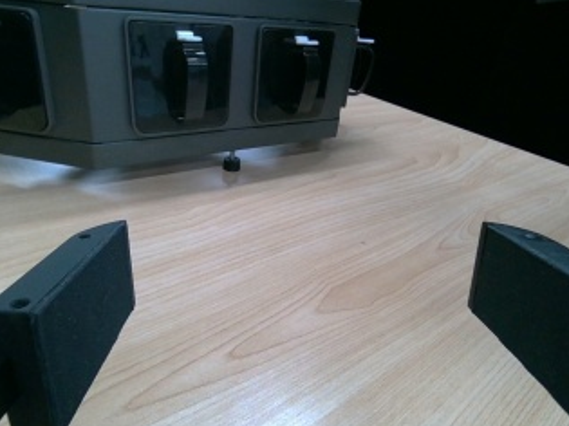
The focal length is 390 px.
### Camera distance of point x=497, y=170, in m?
0.517m.

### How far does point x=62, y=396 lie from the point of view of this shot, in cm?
6.6cm.

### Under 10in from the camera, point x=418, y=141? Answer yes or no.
No.

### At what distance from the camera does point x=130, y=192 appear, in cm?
33.3cm.

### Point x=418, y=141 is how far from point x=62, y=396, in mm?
589mm.

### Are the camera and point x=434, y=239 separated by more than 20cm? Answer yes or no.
Yes.

